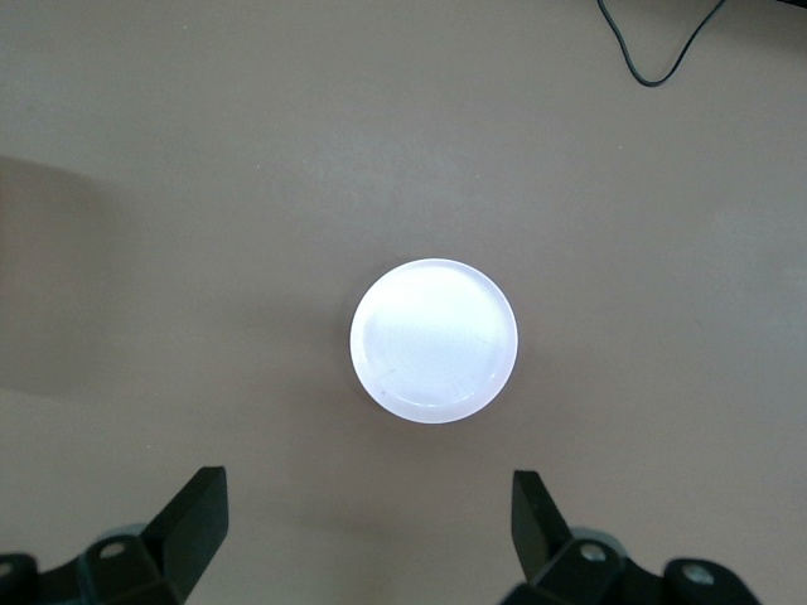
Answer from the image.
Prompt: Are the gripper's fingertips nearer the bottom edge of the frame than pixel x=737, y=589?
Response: nope

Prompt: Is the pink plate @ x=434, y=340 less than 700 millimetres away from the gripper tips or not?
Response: yep

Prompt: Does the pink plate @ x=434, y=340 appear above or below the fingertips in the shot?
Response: above

